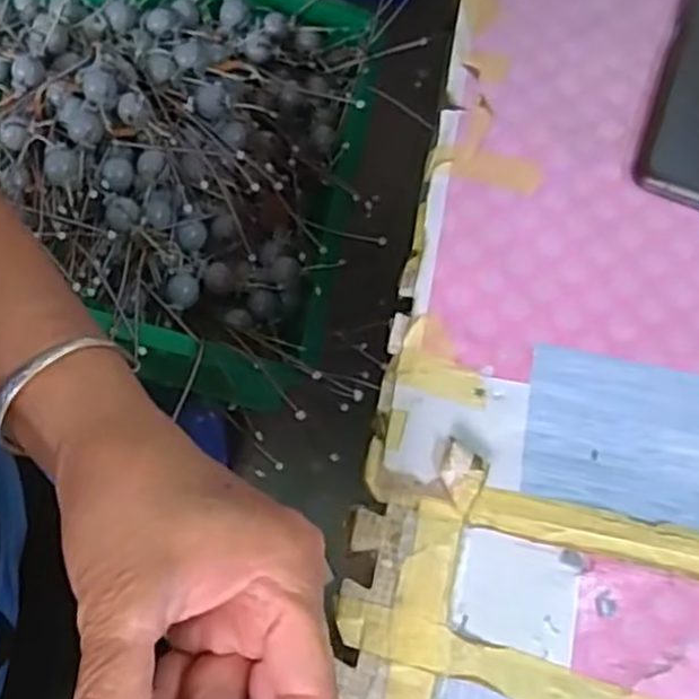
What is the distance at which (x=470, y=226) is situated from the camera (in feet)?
1.210

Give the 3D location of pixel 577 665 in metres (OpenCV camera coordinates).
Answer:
(0.083, 0.117, 0.299)

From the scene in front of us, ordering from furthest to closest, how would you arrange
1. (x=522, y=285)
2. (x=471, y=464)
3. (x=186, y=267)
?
1. (x=186, y=267)
2. (x=522, y=285)
3. (x=471, y=464)

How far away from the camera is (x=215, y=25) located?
0.676 meters

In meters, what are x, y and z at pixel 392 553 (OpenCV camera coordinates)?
(0.016, 0.080, 0.309)

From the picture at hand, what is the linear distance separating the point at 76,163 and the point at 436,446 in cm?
38.4

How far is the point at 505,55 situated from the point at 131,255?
0.301 metres

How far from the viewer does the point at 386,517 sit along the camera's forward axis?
0.315 metres

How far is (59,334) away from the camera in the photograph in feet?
0.966

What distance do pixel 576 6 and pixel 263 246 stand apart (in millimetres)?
277

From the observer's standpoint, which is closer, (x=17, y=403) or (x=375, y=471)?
(x=17, y=403)

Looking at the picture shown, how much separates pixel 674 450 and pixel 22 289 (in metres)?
0.267

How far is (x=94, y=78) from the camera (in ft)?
1.939

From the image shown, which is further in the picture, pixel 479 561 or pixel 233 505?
pixel 479 561

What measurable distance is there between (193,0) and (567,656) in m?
0.593

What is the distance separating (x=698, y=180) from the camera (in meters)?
0.376

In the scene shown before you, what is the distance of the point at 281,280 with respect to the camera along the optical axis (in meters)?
0.594

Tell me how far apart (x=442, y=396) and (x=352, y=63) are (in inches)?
17.13

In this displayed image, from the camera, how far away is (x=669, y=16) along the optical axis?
417 millimetres

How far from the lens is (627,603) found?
0.308 meters

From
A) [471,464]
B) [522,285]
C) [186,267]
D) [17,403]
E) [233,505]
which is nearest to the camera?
[233,505]

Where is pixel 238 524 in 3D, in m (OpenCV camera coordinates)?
(-0.035, 0.055, 0.243)

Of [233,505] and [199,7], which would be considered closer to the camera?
[233,505]
